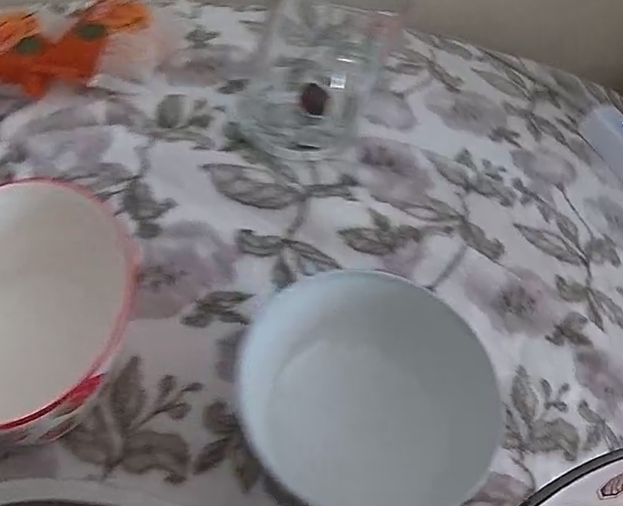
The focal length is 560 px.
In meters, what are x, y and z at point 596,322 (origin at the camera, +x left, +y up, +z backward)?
(-0.190, -0.042, -0.338)

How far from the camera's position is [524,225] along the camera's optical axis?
37.8 centimetres

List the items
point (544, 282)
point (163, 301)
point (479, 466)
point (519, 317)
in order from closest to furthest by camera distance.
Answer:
point (479, 466)
point (163, 301)
point (519, 317)
point (544, 282)

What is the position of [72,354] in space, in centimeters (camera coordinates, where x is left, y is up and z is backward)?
(11.9, -4.1, -25.3)

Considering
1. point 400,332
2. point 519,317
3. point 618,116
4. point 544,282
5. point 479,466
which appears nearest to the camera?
point 479,466

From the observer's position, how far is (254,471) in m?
0.239

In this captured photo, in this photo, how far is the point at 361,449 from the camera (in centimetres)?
23.5

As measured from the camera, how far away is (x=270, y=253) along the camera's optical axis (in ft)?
1.026

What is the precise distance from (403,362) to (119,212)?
18.2 centimetres

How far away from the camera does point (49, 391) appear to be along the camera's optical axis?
0.792 ft

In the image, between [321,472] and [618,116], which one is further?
[618,116]

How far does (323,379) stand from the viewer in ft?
0.812

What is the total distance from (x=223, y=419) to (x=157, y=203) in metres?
0.133

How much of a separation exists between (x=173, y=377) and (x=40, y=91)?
23.3 centimetres

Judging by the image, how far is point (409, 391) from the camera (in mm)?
252

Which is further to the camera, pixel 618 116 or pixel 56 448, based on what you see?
pixel 618 116

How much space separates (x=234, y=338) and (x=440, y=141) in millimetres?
226

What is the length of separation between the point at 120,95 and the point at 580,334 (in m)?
0.346

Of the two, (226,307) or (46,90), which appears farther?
(46,90)

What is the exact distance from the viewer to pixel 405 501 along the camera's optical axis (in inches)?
8.40

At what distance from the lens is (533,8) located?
0.531 m

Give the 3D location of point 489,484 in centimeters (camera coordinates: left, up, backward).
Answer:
(-8.7, -11.5, -25.0)
